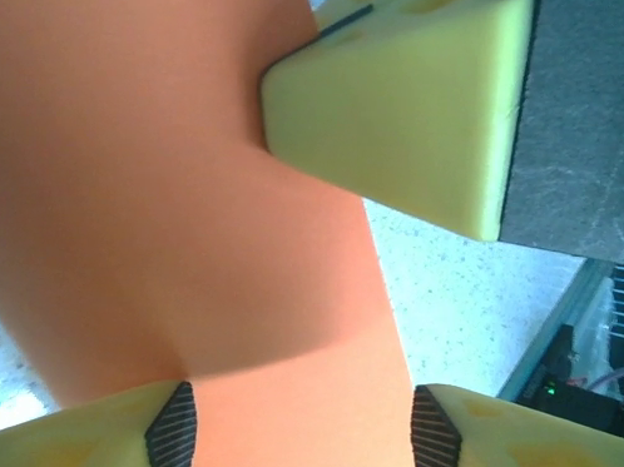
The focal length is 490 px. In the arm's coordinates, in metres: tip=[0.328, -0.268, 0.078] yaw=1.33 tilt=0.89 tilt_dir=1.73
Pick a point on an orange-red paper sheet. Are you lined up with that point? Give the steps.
Orange-red paper sheet: pixel (89, 164)
Where the gripper would land if lowered straight down: (260, 384)
Offset right in the image ≈ -0.029 m
Offset up in the image ≈ 0.046 m
Image right, in the arm's axes = (cos(yaw), sin(yaw)) = (cos(1.33), sin(1.33)) = (0.238, 0.971)
Image up, in the arm's axes = (-sin(yaw), cos(yaw)) = (-0.971, 0.238)
Move = offset right × image right + offset up × image up = -0.029 × (0.238, 0.971) + 0.046 × (-0.971, 0.238) = (-0.052, -0.017) m
New position = tip + move = (0.328, -0.268) + (-0.052, -0.017) = (0.276, -0.285) m
Distance to move = √((-0.052)² + (-0.017)²) = 0.055 m
Lined up (within 0.02 m)? 0.055 ≥ 0.02, so no
